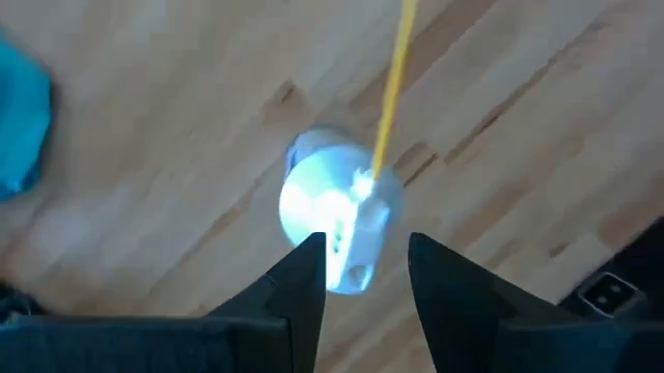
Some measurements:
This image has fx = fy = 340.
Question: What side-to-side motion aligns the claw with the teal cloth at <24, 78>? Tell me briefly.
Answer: Best guess: 10.7 inches left.

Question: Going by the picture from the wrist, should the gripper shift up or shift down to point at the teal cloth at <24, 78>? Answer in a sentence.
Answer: Go up.

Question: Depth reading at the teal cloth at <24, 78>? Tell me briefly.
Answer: 11.0 inches from the camera.

